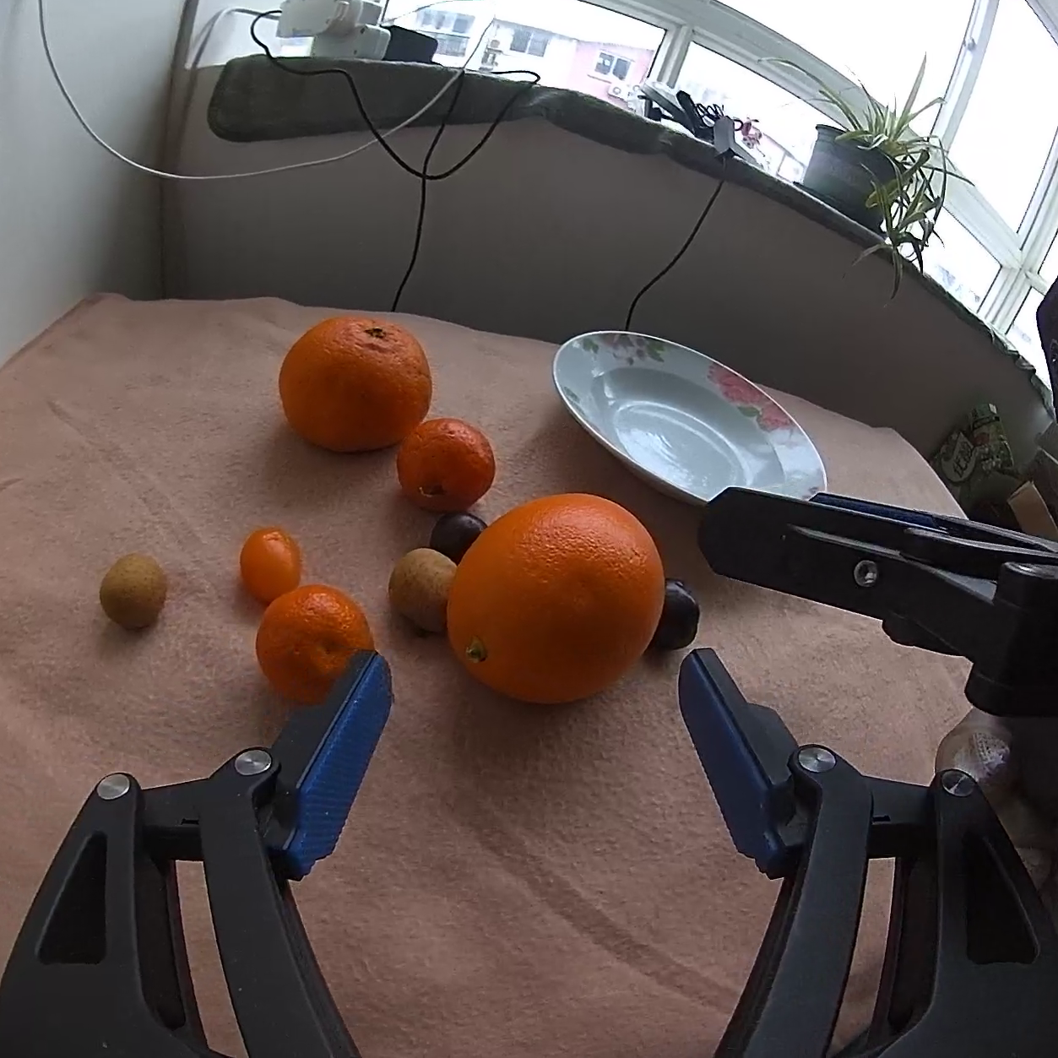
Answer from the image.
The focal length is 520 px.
**Question:** If you measured from the camera, would the green packet or the big mandarin at (558, 594) be closer?
[1] the green packet
[2] the big mandarin
**Answer:** [2]

**Question:** width check, the big mandarin at (558, 594) vs 0.03 metres: is it wider
[1] No
[2] Yes
**Answer:** [2]

**Question:** What's the camera's distance to the flowered plate?
[1] 0.33 metres
[2] 0.64 metres
[3] 1.25 metres
**Answer:** [1]

